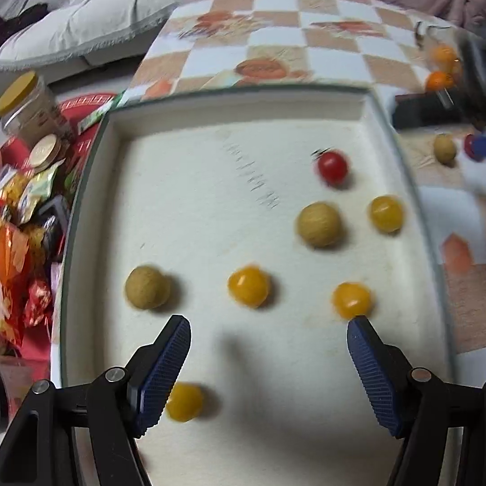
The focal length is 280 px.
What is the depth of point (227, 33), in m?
0.267
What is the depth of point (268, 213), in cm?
17.4
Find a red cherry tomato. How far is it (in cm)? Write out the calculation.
Pixel: (332, 163)
Edge pixels: (324, 151), (340, 183)
Span in pixels = sqrt((340 - 324)^2 + (183 - 151)^2) = 36 px
Physical span ≈ 2.3 cm
Depth = focal length * physical span / span in pixels = 280 * 2.3 / 36 = 17.9 cm
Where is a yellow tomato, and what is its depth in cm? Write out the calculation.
Pixel: (249, 285)
Edge pixels: (233, 273), (266, 298)
Span in pixels = sqrt((266 - 233)^2 + (298 - 273)^2) = 41 px
Physical span ≈ 2.2 cm
Depth = focal length * physical span / span in pixels = 280 * 2.2 / 41 = 15.0 cm
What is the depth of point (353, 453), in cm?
12.2
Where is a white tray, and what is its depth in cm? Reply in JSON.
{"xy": [197, 186], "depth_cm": 18.1}
